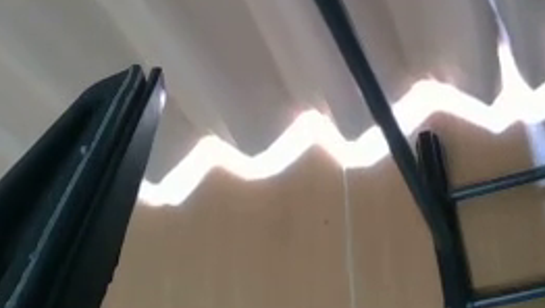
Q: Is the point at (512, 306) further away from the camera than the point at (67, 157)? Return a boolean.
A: true
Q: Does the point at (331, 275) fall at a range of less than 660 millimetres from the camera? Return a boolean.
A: false
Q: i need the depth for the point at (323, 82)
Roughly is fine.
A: About 1011 millimetres.
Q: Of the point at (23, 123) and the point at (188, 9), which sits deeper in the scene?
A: The more distant is the point at (23, 123).
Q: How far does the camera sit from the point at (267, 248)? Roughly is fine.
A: The depth is 1067 millimetres.
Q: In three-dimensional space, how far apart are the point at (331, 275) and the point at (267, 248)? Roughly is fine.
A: Roughly 123 millimetres.
